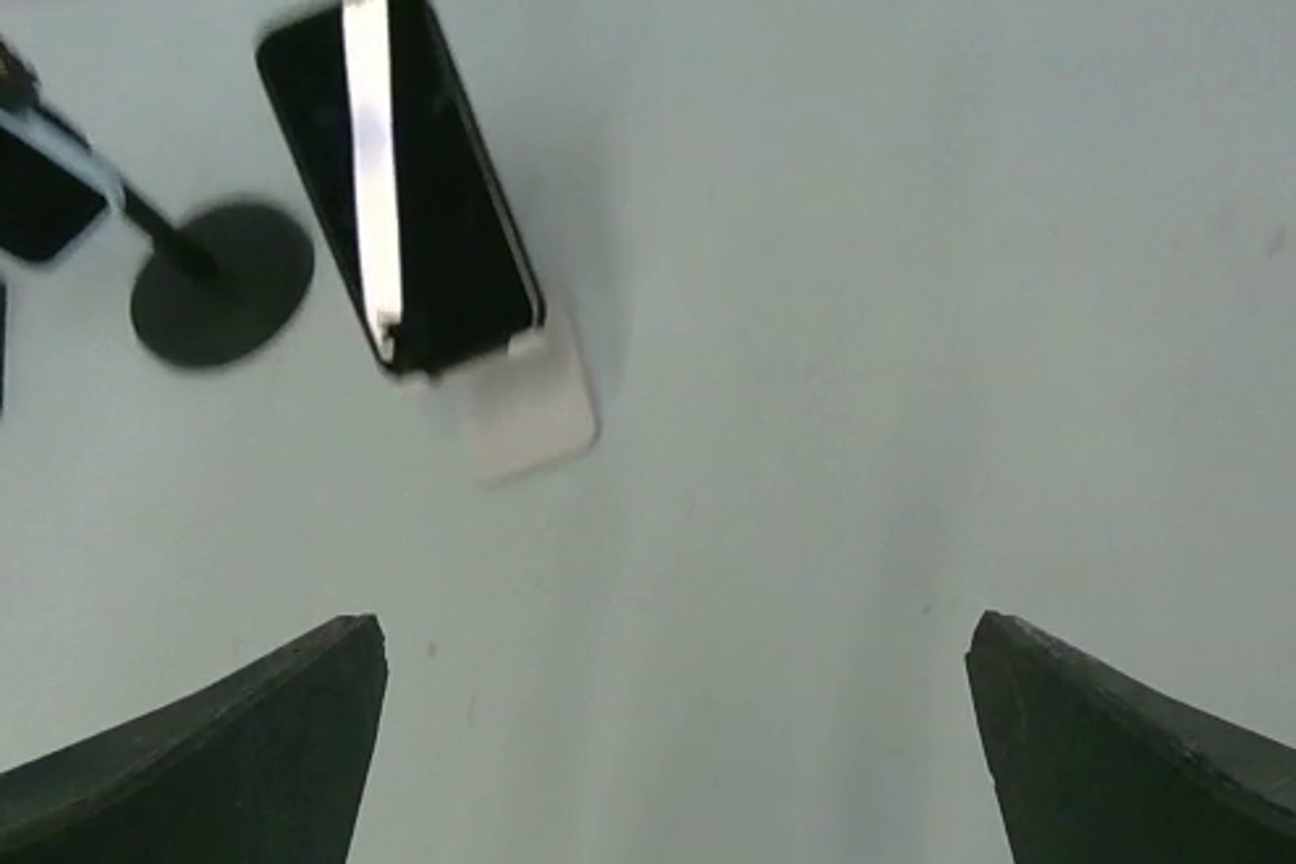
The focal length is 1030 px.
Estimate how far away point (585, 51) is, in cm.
58.0
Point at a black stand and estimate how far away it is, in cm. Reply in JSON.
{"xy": [226, 276], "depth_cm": 56.4}
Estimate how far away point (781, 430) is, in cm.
45.7
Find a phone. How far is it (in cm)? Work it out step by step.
Pixel: (360, 72)
Endpoints: (330, 1), (473, 358)
Span in pixels = sqrt((473 - 330)**2 + (358 - 1)**2) = 385 px
True span ~ 14.8 cm
Depth = focal length * true span / span in pixels = 1030 * 14.8 / 385 = 39.6 cm
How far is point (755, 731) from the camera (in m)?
0.41
